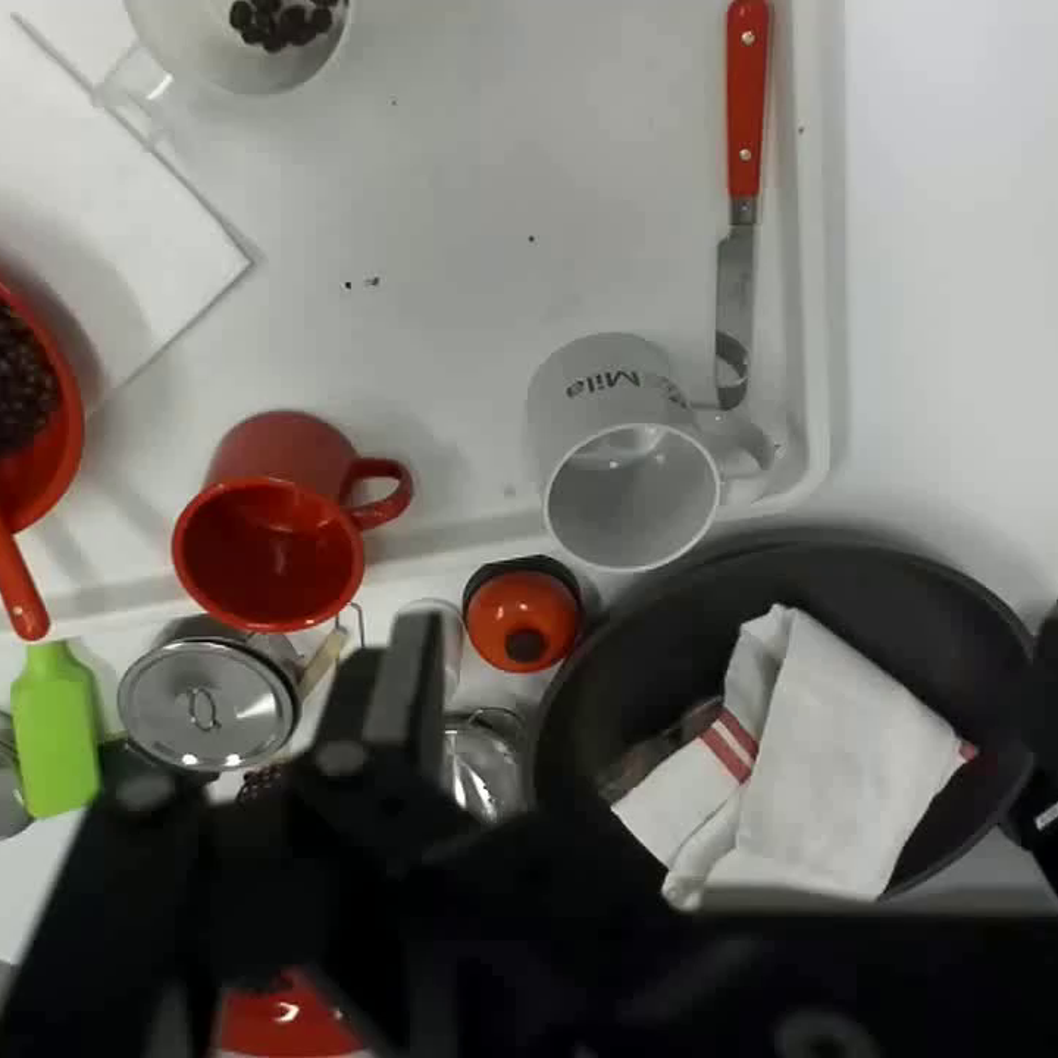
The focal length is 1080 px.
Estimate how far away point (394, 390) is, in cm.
54.9
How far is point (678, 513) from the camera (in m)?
0.497
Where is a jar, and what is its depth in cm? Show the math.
Position in the image: (219, 53)
Endpoints: (147, 47), (337, 47)
Size in pixels = 337 - 147 = 190 px
Physical size ~ 8.0 cm
Distance from the camera = focal length * physical size / size in pixels = 1080 * 8.0 / 190 = 45.5 cm
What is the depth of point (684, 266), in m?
0.521
